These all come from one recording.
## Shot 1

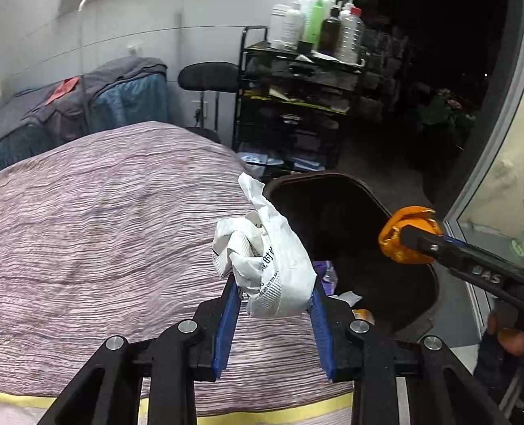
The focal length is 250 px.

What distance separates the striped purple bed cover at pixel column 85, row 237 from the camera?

The distance between the lens and the striped purple bed cover at pixel column 85, row 237 is 24.3 cm.

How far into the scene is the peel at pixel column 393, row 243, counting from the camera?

The peel at pixel column 393, row 243 appears at a camera distance of 20.1 cm.

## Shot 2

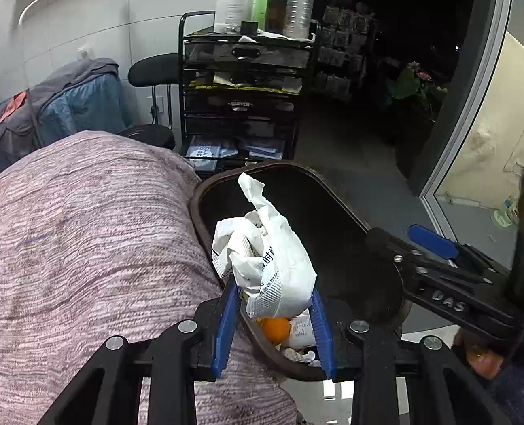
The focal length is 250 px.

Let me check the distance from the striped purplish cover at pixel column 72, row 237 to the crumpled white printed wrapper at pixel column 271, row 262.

A straight line from the striped purplish cover at pixel column 72, row 237 to the crumpled white printed wrapper at pixel column 271, row 262 would be 22.5 cm long.

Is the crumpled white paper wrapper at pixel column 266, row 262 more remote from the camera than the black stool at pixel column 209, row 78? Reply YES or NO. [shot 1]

NO

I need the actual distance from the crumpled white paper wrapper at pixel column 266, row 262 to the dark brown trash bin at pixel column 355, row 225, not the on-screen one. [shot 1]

The direct distance between the crumpled white paper wrapper at pixel column 266, row 262 and the dark brown trash bin at pixel column 355, row 225 works out to 39.7 cm.

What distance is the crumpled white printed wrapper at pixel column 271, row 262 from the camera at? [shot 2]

The z-distance from the camera to the crumpled white printed wrapper at pixel column 271, row 262 is 9.6 cm.

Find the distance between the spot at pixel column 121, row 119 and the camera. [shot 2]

From where the picture was taken, the spot at pixel column 121, row 119 is about 95.2 cm away.

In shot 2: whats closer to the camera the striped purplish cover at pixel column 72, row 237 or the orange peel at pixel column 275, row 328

Out of the striped purplish cover at pixel column 72, row 237 and the orange peel at pixel column 275, row 328, closest to the camera is the striped purplish cover.

